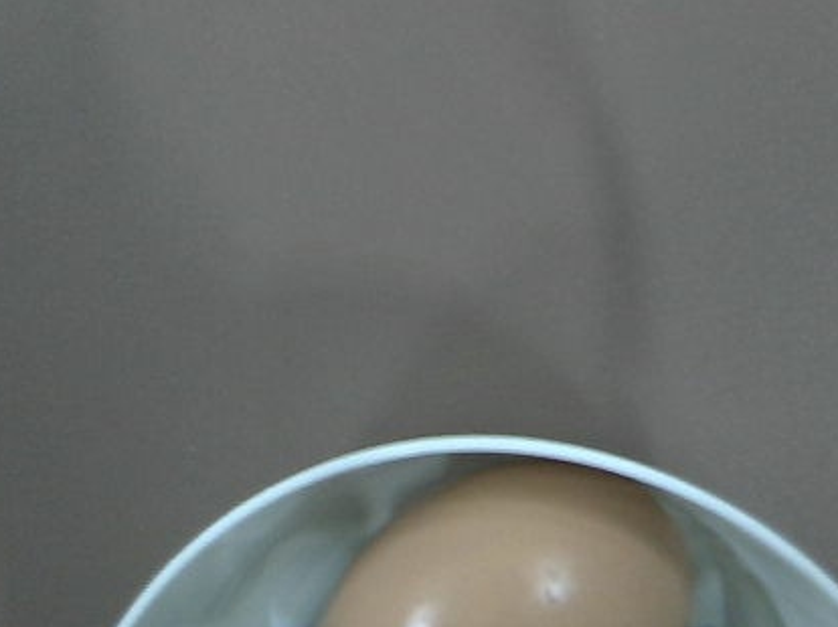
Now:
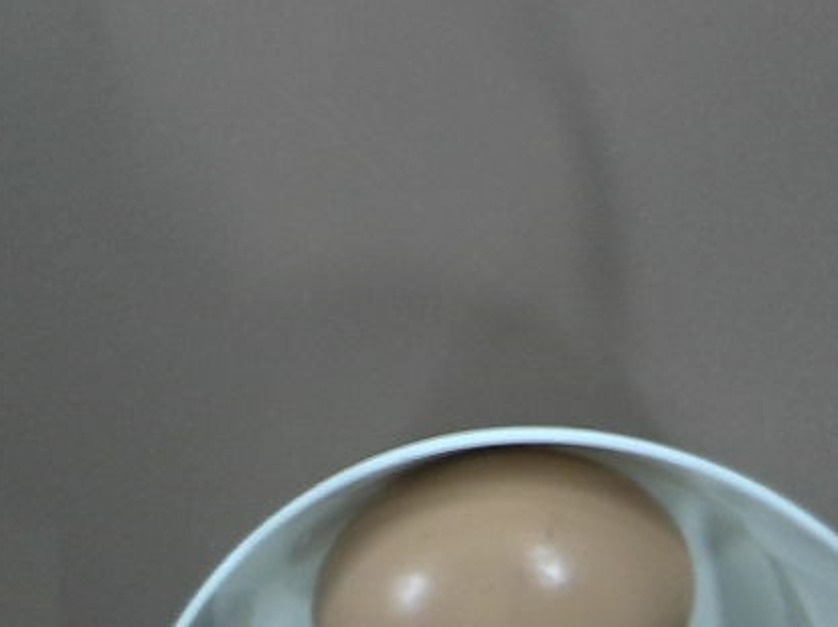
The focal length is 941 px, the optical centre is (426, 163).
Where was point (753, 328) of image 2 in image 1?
[745, 218]
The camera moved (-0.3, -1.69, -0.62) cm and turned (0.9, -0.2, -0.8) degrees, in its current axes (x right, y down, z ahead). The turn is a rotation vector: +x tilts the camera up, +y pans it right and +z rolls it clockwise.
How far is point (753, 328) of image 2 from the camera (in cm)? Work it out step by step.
In image 1: (745, 218)
Lens distortion: small
With the camera's turn undone = (745, 218) rotated by (-0.9, 0.2, 0.8) degrees = (748, 237)
Disparity in y = 237 − 328 = -91 px
Pixels from centre = 237 − 163 = 74 px
Depth = (focal length × move down − pixels from centre × move ahead) / disparity = (941 × (-1.69) − 74 × (-0.62)) / (-91) = (-1590.29 − (-45.88)) / (-91) = -1544.41 / (-91) = 17.0 cm
